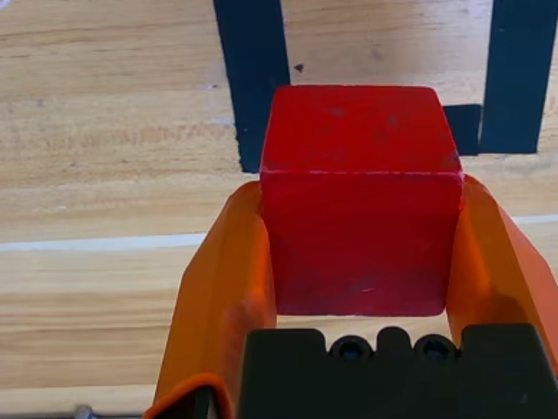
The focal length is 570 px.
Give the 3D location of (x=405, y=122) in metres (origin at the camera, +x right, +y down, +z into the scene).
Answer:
(0.028, -0.019, 0.120)

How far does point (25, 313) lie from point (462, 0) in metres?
0.218

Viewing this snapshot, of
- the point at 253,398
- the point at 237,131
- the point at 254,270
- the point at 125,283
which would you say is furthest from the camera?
the point at 125,283

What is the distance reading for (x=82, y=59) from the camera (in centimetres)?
17.9

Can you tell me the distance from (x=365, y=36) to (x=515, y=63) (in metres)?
0.048

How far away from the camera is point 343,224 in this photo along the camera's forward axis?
114 mm

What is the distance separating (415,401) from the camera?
0.069m

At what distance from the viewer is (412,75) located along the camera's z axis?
173mm

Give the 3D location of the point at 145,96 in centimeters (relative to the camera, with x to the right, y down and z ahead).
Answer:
(-4.3, -3.7, 18.5)

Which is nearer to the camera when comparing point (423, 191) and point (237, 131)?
point (423, 191)

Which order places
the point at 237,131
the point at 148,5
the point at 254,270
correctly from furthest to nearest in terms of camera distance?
the point at 237,131, the point at 148,5, the point at 254,270

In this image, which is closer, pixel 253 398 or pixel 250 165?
pixel 253 398

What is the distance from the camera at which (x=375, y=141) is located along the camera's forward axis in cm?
11.6

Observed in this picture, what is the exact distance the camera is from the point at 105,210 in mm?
216

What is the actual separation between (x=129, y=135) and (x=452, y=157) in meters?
0.122

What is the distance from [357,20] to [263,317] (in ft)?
0.332

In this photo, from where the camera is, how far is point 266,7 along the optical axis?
164 mm

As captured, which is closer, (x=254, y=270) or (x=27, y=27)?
(x=254, y=270)

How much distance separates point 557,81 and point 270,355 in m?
0.142

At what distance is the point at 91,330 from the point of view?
0.852ft

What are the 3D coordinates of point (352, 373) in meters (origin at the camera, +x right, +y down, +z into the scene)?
(0.009, 0.021, 0.073)

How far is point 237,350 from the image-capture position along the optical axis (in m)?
0.092

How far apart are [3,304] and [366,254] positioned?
19.4 cm
